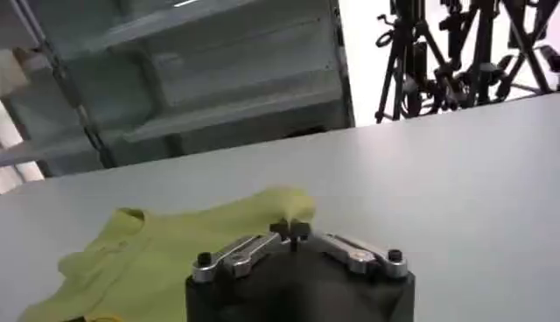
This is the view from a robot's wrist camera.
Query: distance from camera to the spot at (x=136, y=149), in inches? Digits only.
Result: 50.0
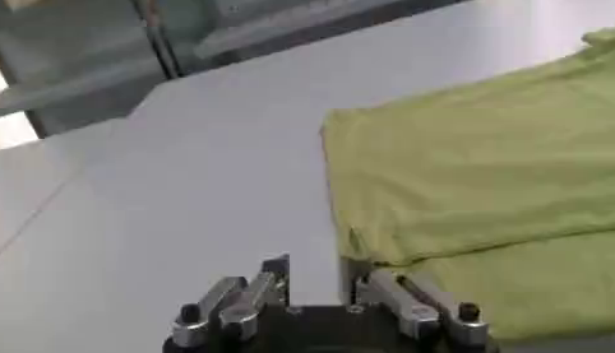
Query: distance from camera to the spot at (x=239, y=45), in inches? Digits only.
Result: 49.1
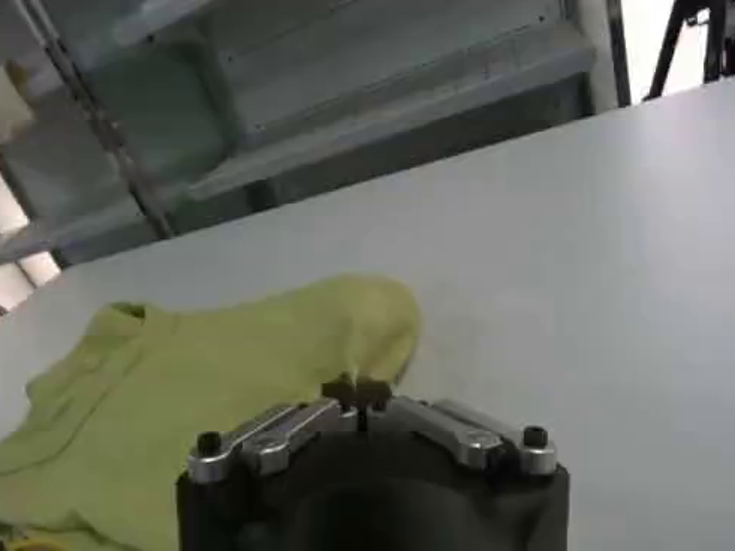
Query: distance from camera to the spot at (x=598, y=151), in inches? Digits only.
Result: 14.7
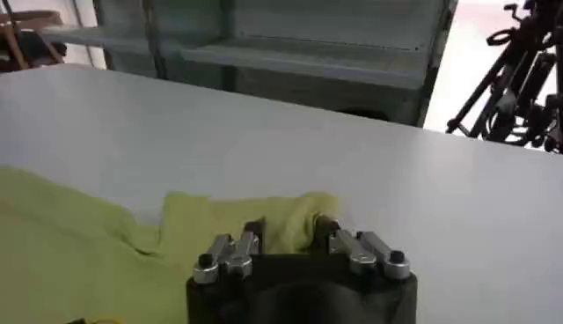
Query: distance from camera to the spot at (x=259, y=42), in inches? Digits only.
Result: 43.3
